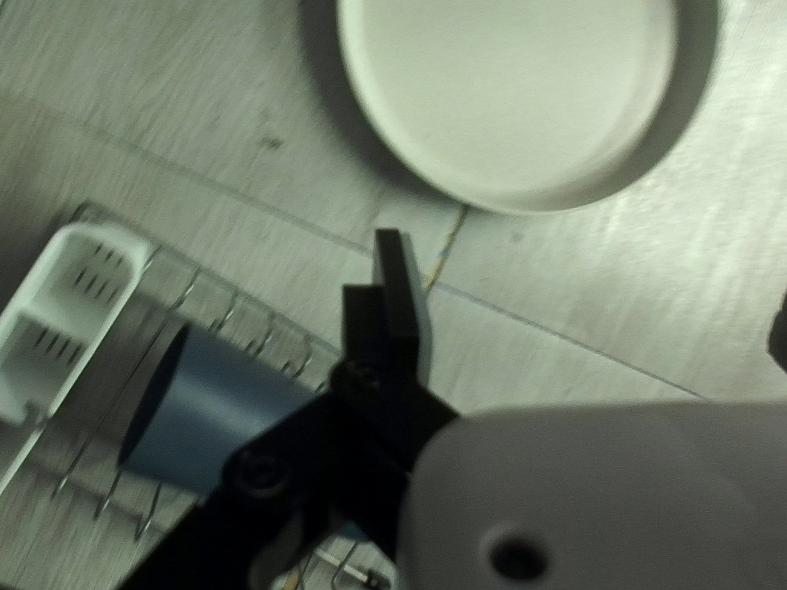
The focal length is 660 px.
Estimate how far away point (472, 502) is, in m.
0.070
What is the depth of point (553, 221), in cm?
46.4
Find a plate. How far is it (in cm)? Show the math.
Location: (527, 34)
Edge pixels: (347, 72), (709, 72)
Apparent size = 709 - 347 = 362 px
Real size ≈ 24.5 cm
Distance = focal length · real size / apparent size = 660 · 24.5 / 362 = 44.7 cm
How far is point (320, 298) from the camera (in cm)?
44.3
